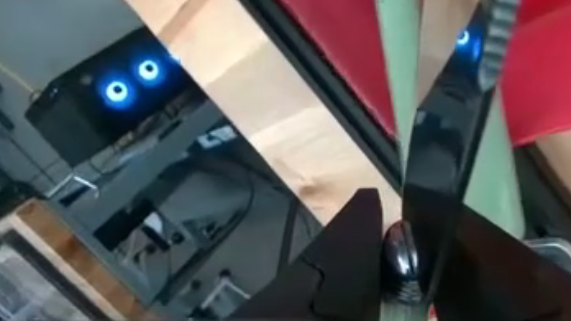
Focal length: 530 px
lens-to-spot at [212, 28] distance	31 cm
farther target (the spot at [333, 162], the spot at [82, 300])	the spot at [82, 300]
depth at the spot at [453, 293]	8 cm
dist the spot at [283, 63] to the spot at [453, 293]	22 cm
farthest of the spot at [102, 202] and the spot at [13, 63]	the spot at [13, 63]
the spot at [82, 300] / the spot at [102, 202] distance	22 cm
